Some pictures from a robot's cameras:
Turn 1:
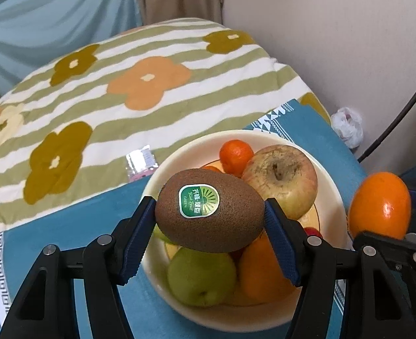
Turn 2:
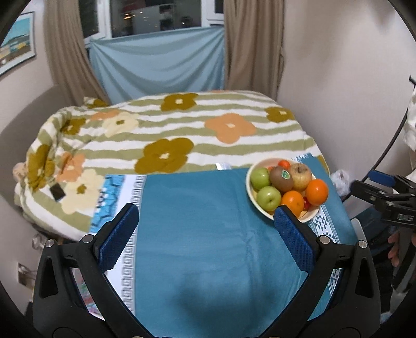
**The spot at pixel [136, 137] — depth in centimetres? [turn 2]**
Approximately 84.5 cm.

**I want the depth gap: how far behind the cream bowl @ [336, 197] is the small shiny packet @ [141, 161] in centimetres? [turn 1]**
I'd say 28.7 cm.

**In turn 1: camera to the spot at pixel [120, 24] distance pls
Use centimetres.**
Depth: 98.6 cm.

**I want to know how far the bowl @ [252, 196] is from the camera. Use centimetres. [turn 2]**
The depth is 32.3 cm.

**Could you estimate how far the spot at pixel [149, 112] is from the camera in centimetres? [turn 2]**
That's 104.1 cm.

